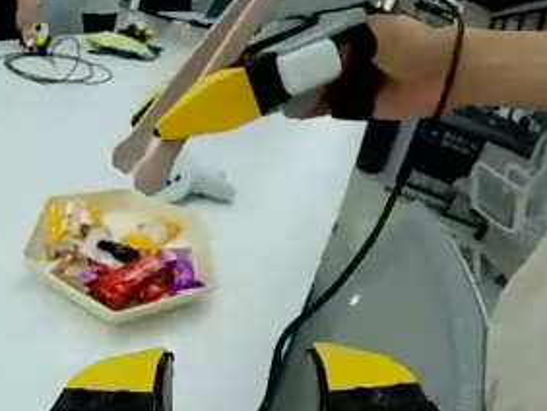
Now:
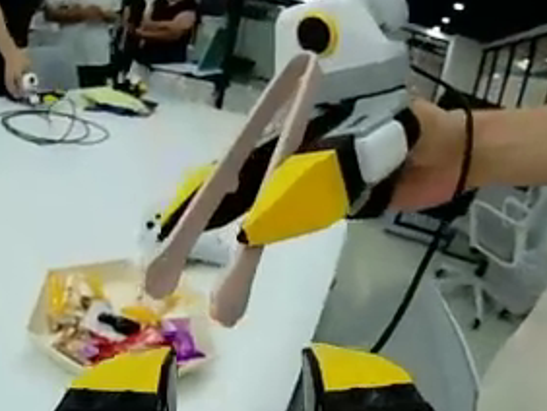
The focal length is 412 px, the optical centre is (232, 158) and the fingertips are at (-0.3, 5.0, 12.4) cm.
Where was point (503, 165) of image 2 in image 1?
[495, 86]
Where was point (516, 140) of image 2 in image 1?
[512, 62]
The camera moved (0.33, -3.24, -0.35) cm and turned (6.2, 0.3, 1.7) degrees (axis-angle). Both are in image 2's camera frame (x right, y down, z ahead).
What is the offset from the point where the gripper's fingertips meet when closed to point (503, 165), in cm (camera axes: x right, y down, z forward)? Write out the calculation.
In image 1: (495, 86)
Lens distortion: too large to triangulate
Depth by eye ≈ 24.6 cm
Right of the camera ≈ 19.2 cm
Down from the camera ≈ 0.5 cm
From the fingertips = (right, down, depth) - fingertips = (19.2, 0.5, 24.6) - (-0.3, 5.0, 12.4) = (19.5, -4.5, 12.2) cm
If I closed now, would that point be between the fingertips? no
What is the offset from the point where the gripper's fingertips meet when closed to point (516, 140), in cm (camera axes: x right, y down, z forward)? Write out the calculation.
In image 1: (512, 62)
Lens distortion: too large to triangulate
Depth by eye ≈ 24.2 cm
Right of the camera ≈ 20.2 cm
Down from the camera ≈ -1.3 cm
From the fingertips = (right, down, depth) - fingertips = (20.2, -1.3, 24.2) - (-0.3, 5.0, 12.4) = (20.5, -6.3, 11.8) cm
If I closed now, would that point be between the fingertips? no
